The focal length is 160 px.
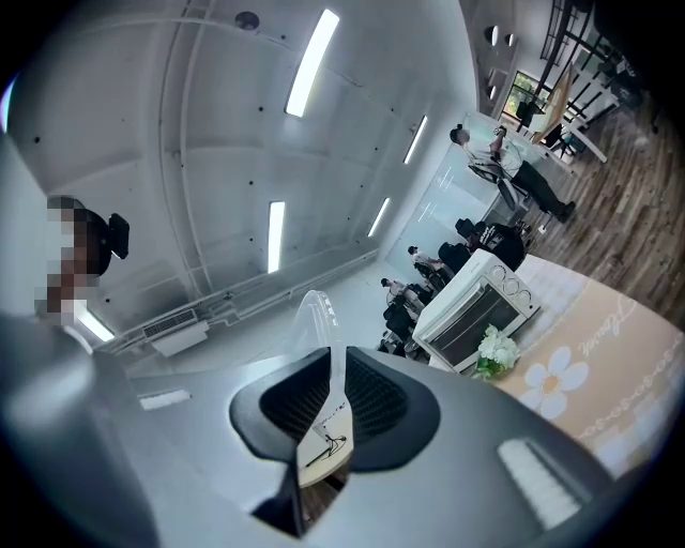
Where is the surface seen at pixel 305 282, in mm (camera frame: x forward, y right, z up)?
(3502, -736, -290)

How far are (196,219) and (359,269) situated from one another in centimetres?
445.5

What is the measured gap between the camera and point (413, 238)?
4669mm

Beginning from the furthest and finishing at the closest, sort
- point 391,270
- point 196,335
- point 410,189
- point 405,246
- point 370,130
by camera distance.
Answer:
point 391,270 → point 405,246 → point 410,189 → point 370,130 → point 196,335

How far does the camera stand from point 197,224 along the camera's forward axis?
185.4 centimetres

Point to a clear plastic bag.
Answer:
[318, 322]

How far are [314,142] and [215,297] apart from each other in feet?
10.71

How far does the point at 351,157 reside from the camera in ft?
10.58

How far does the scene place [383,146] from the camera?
3472 millimetres

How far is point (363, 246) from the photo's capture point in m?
5.73

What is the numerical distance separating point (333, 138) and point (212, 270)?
10.924 feet

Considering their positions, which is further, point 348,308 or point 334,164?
point 348,308

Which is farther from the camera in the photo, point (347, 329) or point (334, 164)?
point (347, 329)

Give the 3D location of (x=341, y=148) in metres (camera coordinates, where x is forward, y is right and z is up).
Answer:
(2.881, 0.061, 2.489)

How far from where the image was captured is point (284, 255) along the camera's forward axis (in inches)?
148.83

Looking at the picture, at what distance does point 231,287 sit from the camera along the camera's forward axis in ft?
7.39

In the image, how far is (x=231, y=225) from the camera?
232.5cm

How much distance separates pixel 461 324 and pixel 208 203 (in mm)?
2867
